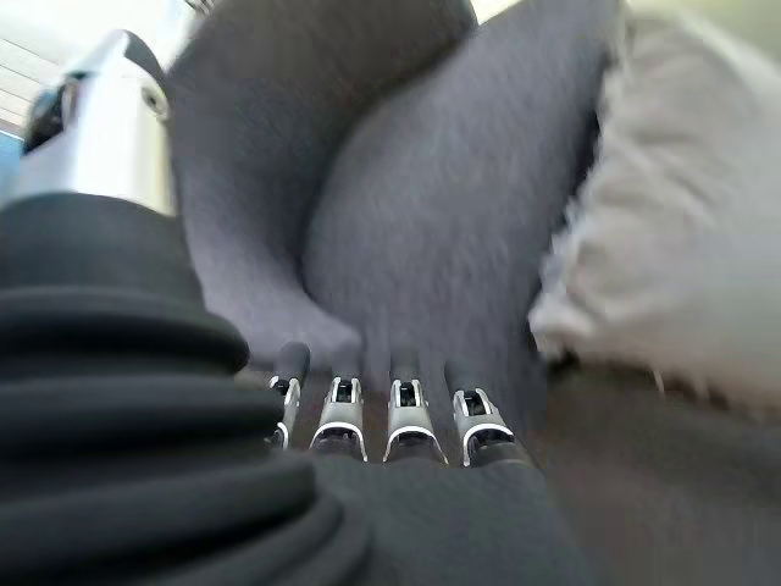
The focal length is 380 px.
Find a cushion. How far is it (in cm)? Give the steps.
Location: (676, 233)
Endpoints: (653, 371), (738, 36)
Apparent span = √((738 - 653)² + (371 - 36)²) = 346 px
True span ≈ 33.3 cm
Depth = focal length × true span / apparent span = 380 × 33.3 / 346 = 36.6 cm
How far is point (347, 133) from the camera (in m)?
0.85
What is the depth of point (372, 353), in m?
0.52
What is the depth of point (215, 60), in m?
0.77
